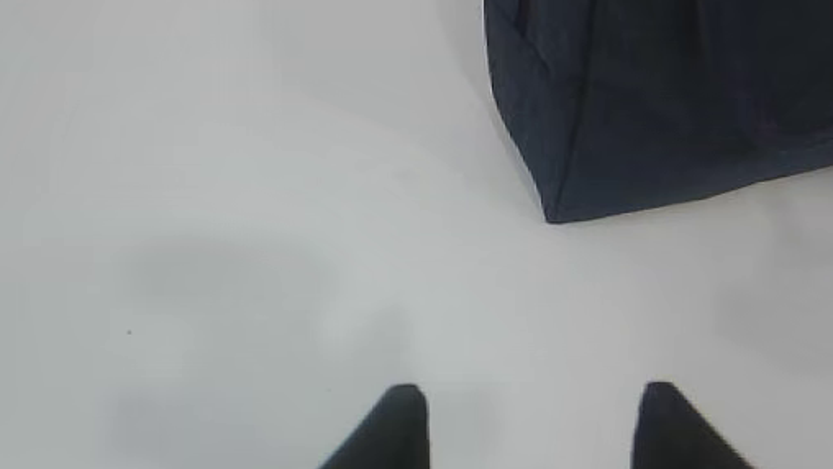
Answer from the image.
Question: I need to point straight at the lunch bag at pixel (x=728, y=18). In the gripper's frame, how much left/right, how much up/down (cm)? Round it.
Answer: right 9 centimeters, up 3 centimeters

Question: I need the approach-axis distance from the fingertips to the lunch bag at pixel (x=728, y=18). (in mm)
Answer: ~256 millimeters

